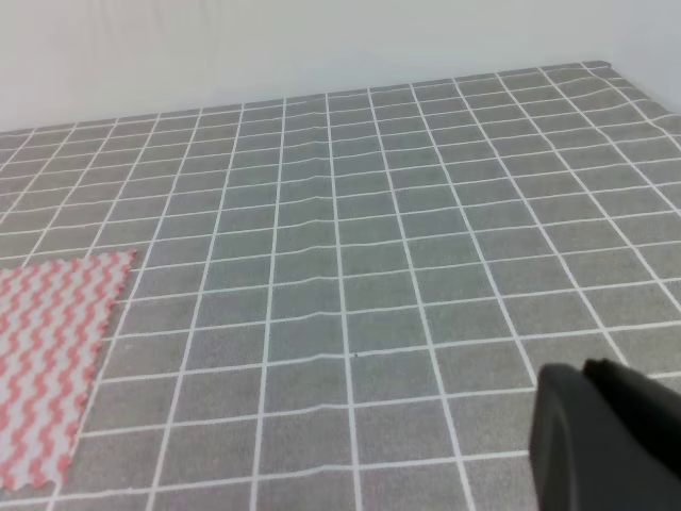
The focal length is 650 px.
The camera sees the surface at (490, 219) at a depth of 0.446 m.
The camera sees the surface at (361, 143) at a depth of 0.575 m.
The camera sees the surface at (319, 136) at a depth of 0.596 m.
The camera sees the surface at (385, 411) at a depth of 0.311 m.
The camera sees the surface at (217, 229) at a depth of 0.475 m.
The camera sees the surface at (264, 401) at a depth of 0.324 m.
In this image, the depth of the surface at (592, 324) is roughly 0.347 m.
